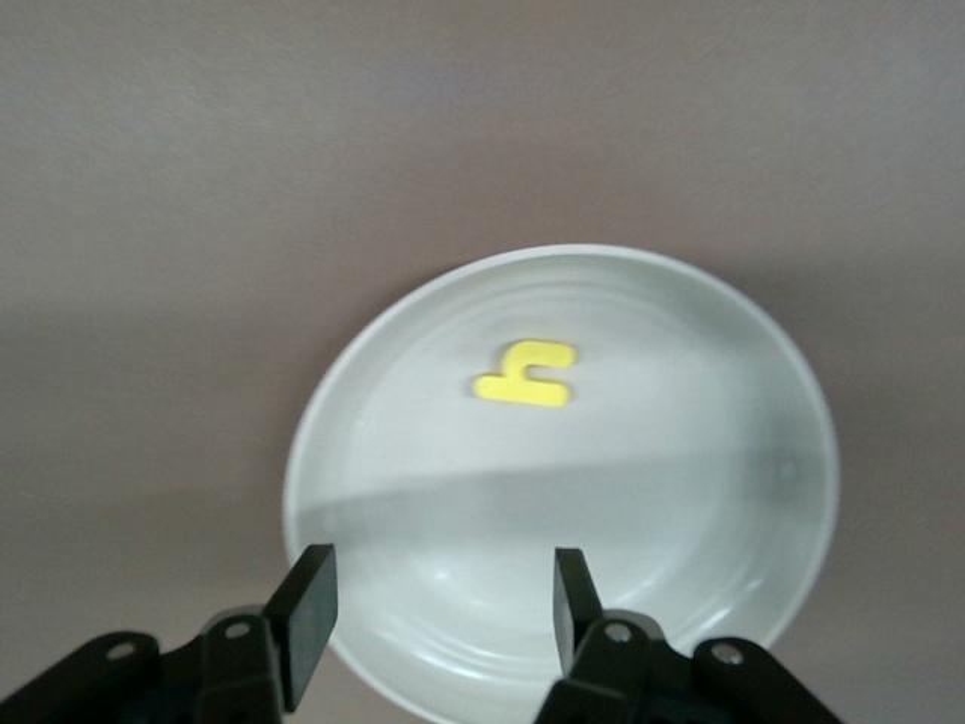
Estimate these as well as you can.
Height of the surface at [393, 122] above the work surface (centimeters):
0.0
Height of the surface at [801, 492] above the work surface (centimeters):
1.7
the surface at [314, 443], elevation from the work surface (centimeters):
2.4
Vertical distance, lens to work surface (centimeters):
21.3
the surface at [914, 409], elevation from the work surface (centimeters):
0.0
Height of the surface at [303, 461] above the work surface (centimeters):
2.6
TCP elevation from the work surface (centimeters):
7.0
